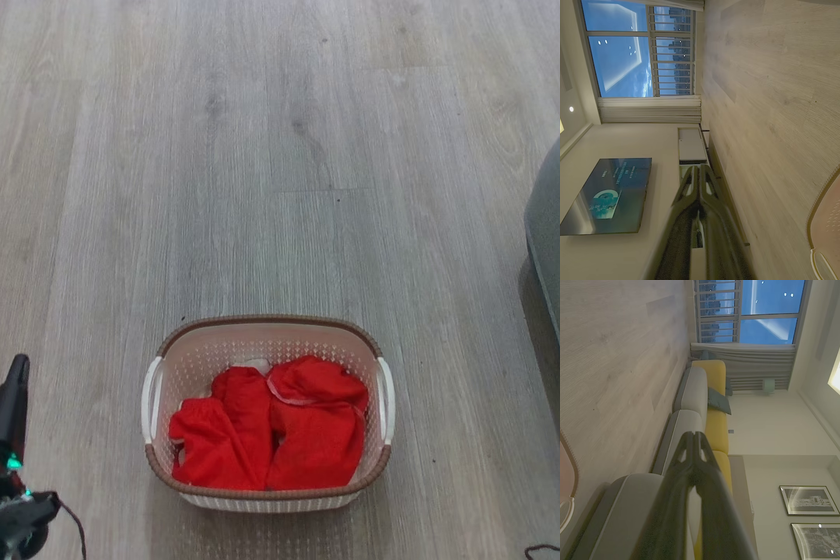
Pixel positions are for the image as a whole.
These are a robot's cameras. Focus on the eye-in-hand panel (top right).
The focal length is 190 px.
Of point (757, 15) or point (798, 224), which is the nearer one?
point (798, 224)

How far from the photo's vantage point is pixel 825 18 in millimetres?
640

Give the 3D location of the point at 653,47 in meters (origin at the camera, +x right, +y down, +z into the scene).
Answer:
(-0.951, -1.908, 3.977)

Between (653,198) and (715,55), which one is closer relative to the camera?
(653,198)

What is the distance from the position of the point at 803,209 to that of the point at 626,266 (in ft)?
4.635

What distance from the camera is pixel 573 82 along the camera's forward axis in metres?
3.779

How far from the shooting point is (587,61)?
3750mm

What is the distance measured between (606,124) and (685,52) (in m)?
2.213

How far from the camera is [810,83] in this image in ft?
2.396

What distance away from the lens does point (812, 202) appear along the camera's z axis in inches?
29.08

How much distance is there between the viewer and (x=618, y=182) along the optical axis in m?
2.250

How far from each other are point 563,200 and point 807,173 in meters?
2.467

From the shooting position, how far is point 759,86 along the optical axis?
1.205m

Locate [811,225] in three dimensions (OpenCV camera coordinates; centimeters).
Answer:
(29.8, 23.0, 51.7)

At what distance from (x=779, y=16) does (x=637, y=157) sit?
8.258ft

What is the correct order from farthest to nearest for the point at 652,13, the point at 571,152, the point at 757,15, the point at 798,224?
the point at 652,13, the point at 571,152, the point at 757,15, the point at 798,224

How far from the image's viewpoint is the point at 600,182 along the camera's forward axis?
2266 millimetres
